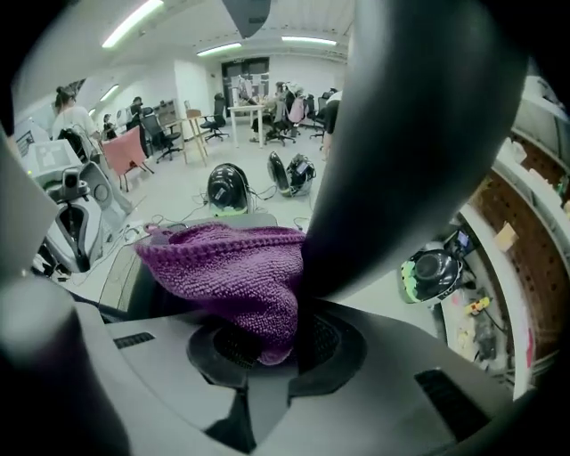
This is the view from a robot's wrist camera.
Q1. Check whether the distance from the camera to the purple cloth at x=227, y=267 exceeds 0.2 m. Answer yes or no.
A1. no

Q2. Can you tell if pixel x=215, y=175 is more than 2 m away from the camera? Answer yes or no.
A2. no

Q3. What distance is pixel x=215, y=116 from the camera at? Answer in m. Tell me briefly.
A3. Pixel x=215, y=116 sits about 2.45 m away.

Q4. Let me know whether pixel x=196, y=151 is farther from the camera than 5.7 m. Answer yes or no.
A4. no

